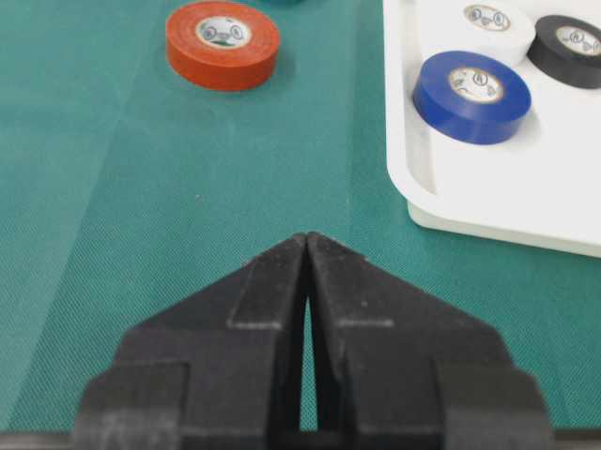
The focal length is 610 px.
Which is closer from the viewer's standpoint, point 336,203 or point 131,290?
point 131,290

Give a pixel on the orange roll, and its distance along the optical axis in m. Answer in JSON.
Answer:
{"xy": [202, 56], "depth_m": 0.375}

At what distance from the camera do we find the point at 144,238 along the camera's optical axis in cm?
30.2

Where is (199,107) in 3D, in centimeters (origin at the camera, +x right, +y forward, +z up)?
(-5.9, 37.0, 7.7)

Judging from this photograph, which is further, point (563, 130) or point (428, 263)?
point (563, 130)

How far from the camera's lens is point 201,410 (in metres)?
0.077

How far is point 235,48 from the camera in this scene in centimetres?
38.5

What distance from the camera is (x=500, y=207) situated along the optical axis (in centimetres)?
34.4

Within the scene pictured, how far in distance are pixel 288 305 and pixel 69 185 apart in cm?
25.2

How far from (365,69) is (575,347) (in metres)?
0.223

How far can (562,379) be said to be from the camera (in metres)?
0.277

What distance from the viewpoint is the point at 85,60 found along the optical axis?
0.385m

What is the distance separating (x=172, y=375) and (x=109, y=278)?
8.47 inches

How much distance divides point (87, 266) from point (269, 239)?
0.290 feet

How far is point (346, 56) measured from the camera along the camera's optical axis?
0.420 meters

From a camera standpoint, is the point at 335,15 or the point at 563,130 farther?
the point at 335,15

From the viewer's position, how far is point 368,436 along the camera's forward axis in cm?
6.9

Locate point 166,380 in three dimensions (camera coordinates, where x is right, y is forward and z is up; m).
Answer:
(-0.017, 0.081, -0.020)
